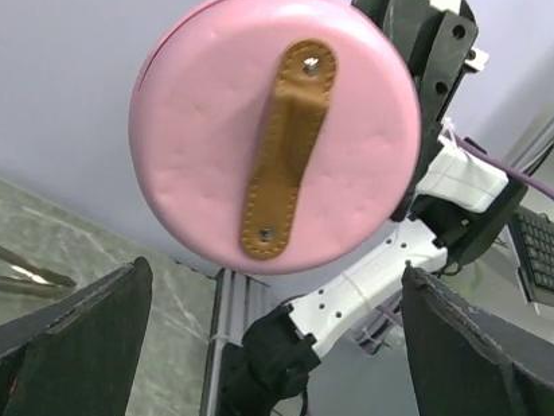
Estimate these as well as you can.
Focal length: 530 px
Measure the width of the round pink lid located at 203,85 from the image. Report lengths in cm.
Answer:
10.1 cm.
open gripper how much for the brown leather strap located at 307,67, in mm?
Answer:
17 mm.
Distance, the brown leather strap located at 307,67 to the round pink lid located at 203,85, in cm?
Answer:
3.4 cm.
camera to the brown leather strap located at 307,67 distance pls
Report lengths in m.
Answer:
0.172 m.
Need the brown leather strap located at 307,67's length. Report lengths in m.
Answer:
0.080 m.
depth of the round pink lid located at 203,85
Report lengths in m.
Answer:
0.170 m.
